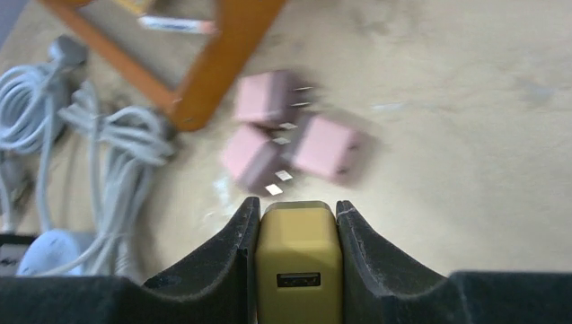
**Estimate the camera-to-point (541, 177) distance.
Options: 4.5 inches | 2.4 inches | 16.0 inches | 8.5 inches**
8.5 inches

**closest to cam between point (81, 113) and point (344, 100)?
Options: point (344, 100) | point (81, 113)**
point (344, 100)

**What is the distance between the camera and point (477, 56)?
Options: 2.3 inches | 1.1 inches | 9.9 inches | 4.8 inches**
9.9 inches

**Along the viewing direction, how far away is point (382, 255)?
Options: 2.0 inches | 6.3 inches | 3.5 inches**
3.5 inches

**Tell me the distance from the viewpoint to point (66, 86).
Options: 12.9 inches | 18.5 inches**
18.5 inches

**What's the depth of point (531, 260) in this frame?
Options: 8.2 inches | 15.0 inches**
8.2 inches

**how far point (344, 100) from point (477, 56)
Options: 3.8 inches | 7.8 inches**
3.8 inches

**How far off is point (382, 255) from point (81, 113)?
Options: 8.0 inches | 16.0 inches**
16.0 inches

